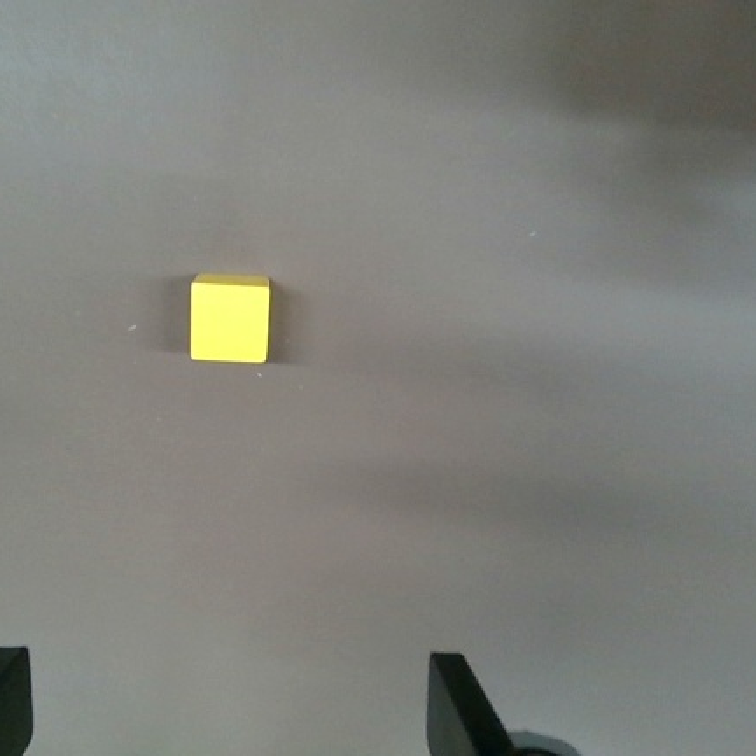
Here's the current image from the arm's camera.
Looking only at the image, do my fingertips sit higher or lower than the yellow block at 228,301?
The fingertips are lower in the image.
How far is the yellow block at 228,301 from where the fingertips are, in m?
0.296 metres in a straight line.
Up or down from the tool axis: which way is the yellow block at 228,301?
It's up.
